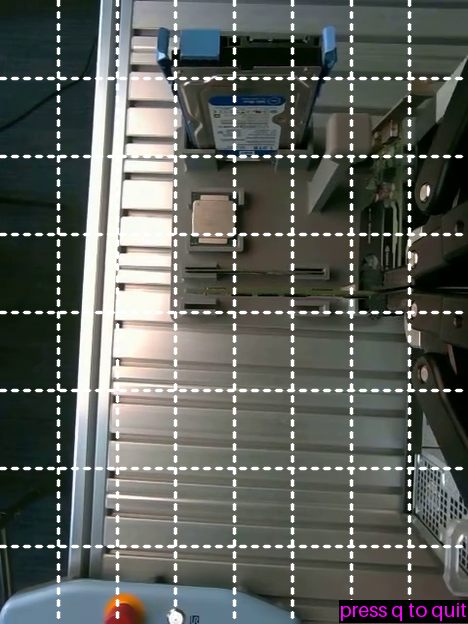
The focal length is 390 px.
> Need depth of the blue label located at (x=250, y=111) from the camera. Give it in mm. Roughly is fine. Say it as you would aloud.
Three hundred two millimetres.
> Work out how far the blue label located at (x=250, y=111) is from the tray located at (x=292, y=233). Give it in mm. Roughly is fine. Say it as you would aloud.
One hundred thirty-one millimetres.
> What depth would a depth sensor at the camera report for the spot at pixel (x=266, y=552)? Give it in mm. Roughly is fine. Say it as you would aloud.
Three hundred ninety-five millimetres.
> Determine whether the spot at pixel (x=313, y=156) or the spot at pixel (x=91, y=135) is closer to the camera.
The spot at pixel (x=313, y=156).
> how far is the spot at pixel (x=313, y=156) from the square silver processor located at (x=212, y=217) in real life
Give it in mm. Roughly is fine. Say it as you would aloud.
One hundred twenty-five millimetres.
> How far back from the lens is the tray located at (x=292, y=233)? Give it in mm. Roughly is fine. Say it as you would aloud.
Three hundred ninety-six millimetres.
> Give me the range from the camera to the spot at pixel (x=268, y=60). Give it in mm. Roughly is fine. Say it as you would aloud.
Two hundred fifty-three millimetres.
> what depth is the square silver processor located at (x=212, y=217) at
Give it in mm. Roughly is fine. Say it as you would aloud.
Three hundred eighty-six millimetres.
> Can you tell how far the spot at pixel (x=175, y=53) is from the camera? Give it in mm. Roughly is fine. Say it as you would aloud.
Two hundred fifty-five millimetres.
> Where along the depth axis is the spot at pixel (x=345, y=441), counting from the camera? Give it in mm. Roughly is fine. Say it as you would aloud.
Three hundred ninety-five millimetres.
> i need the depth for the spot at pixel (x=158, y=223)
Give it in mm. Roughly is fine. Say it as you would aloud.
Four hundred nine millimetres.
